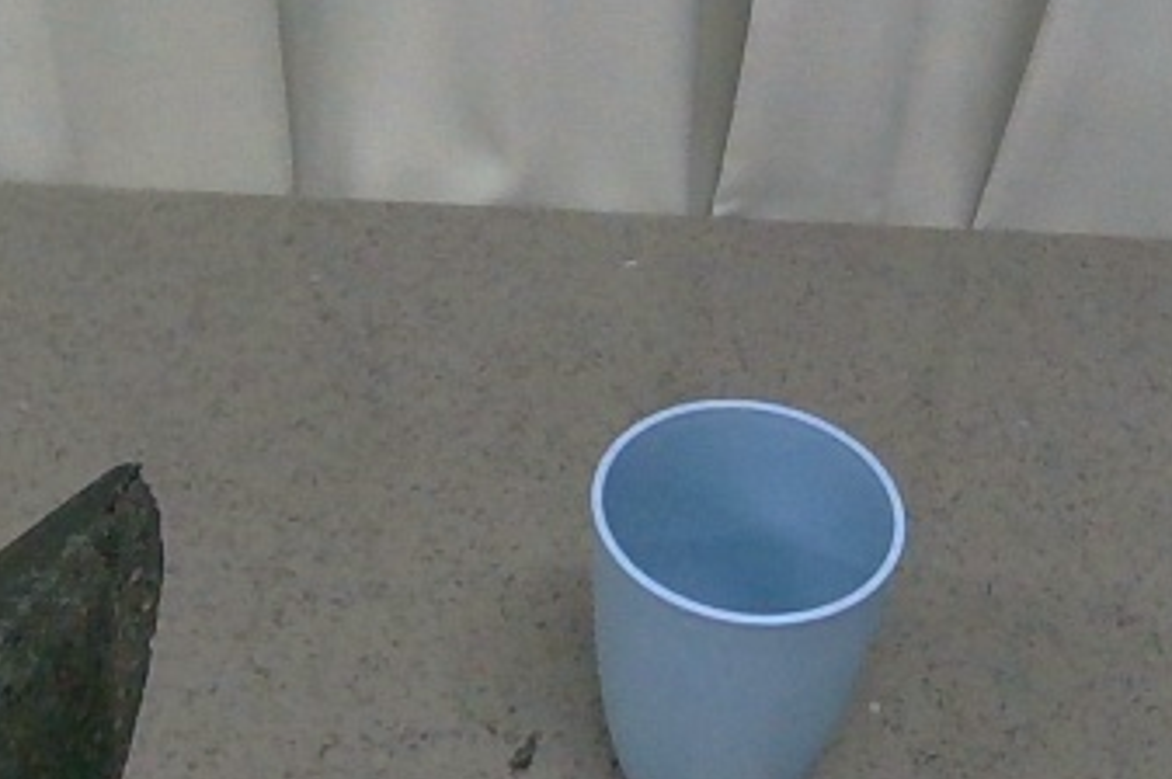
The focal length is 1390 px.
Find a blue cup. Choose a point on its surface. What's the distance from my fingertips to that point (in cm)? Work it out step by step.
Where the fingertips would meet: at (721, 556), depth: about 10.2 cm
Blue cup: at (745, 519), depth: about 39.9 cm
Forward = object depth - fingertip depth = 39.9 - 10.2 = 29.7 cm
Right of the fingertips: about 3.3 cm
Down from the fingertips: about 5.2 cm
Straight-line distance = sqrt(forward^2 + right^2 + down^2) = sqrt(29.7^2 + 3.3^2 + 5.2^2) = 30.3 cm
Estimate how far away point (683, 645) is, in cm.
32.7
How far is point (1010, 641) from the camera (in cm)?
45.4
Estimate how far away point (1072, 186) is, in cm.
65.2
